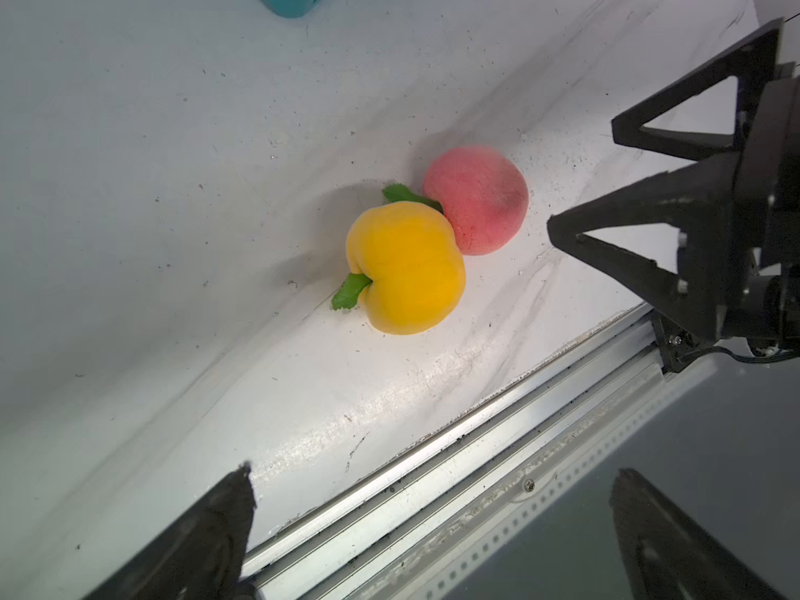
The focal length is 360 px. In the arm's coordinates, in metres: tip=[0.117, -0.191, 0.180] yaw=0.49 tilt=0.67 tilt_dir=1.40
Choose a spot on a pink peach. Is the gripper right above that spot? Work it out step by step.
Pink peach: pixel (472, 180)
Where the gripper would land: (313, 370)
Offset right in the picture ≈ 0.084 m
Offset up in the picture ≈ 0.114 m
Picture right, in the arm's axes = (cos(yaw), sin(yaw)) = (cos(0.49), sin(0.49)) = (0.882, 0.471)
Picture up, in the arm's axes = (-sin(yaw), cos(yaw)) = (-0.471, 0.882)
Move = offset right × picture right + offset up × picture up = 0.084 × (0.882, 0.471) + 0.114 × (-0.471, 0.882) = (0.020, 0.140) m
New position = tip + move = (0.117, -0.191) + (0.020, 0.140) = (0.137, -0.051) m
Length of the move = √(0.020² + 0.140²) = 0.141 m
Lined up (within 0.02 m)? 0.141 ≥ 0.02, so no
